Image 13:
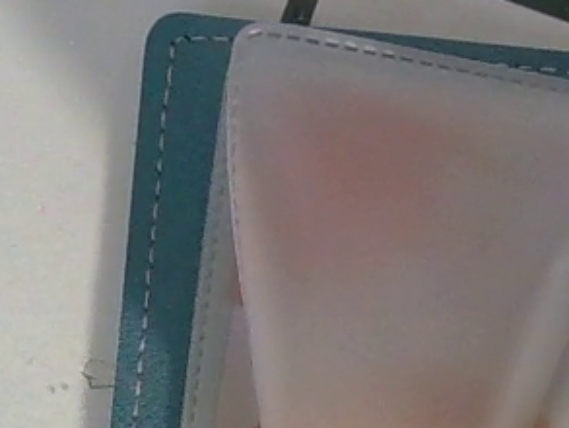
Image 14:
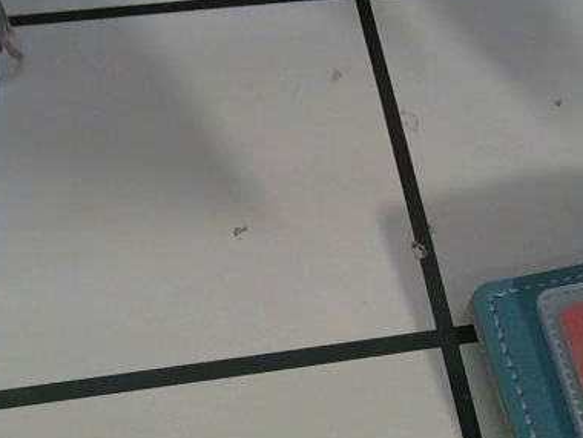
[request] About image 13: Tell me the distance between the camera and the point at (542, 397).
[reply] About 92 millimeters.
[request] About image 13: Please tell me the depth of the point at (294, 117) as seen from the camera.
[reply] It's roughly 99 millimeters from the lens.
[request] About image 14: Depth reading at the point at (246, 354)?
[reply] Around 127 millimeters.
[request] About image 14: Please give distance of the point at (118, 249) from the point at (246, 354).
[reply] About 38 millimeters apart.
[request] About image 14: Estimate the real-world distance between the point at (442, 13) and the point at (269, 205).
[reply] Close to 76 millimeters.
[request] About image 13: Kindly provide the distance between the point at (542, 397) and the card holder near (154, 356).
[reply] About 52 millimeters.
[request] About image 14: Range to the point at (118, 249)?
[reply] It's 137 millimeters away.
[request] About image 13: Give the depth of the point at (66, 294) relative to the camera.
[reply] Its depth is about 112 millimeters.
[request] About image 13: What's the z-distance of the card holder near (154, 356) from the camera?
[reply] That's 106 millimeters.
